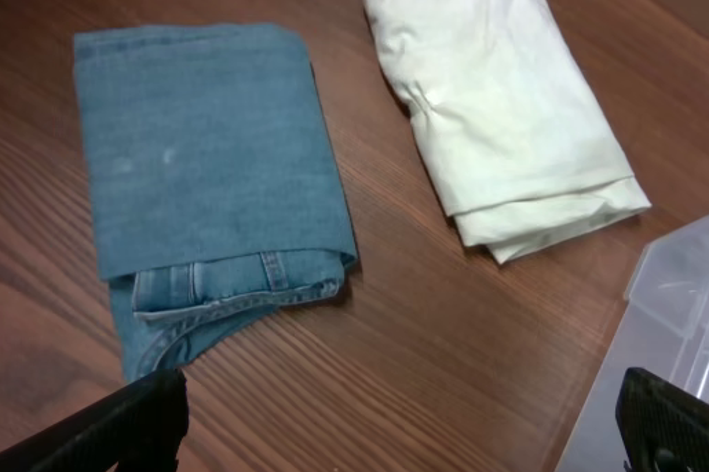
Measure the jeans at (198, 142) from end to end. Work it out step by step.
Physical span ≈ 24.2 cm
Edges: (170, 26), (244, 325)
Span in the image = √((244 - 170)² + (325 - 26)²) = 308 px
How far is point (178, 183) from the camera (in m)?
0.32
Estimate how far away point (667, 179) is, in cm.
44.7
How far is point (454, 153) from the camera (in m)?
0.37
